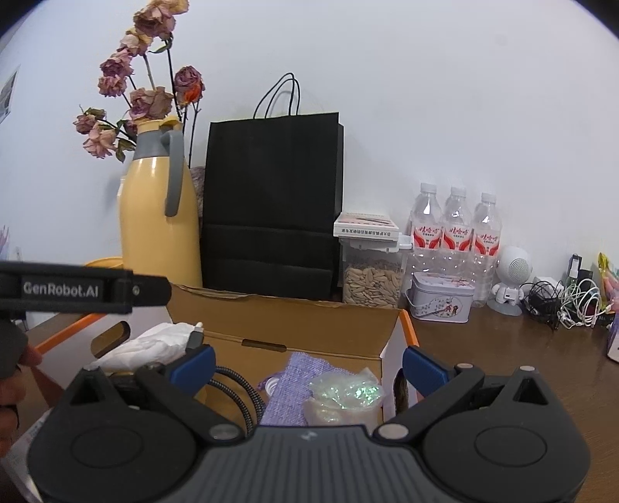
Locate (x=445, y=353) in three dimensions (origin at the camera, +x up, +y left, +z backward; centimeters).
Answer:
(-10.0, -18.4, -35.1)

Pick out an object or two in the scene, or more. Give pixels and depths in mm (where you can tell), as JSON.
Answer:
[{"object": "lilac knitted cloth", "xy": [293, 391], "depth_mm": 239}, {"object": "shiny crinkled bag", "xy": [344, 394], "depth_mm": 187}, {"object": "braided cable", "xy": [251, 389]}]

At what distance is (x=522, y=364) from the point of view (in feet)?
1.015

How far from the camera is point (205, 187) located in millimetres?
496

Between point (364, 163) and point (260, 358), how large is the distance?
411 millimetres

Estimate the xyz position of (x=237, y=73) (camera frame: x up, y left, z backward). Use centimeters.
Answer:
(46.3, 16.4, -51.1)

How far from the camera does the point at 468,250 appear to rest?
0.480 m

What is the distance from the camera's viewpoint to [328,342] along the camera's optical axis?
337 mm

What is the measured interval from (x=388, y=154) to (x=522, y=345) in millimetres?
424

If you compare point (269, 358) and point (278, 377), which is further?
point (269, 358)

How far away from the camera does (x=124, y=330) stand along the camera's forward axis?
0.291 m

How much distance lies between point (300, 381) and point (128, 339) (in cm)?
21.6

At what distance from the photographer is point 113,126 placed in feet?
1.418

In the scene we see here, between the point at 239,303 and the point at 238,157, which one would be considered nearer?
the point at 239,303

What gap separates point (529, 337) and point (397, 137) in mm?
445

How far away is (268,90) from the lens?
1.686 ft

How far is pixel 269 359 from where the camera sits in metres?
0.330

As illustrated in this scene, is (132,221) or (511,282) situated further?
(511,282)
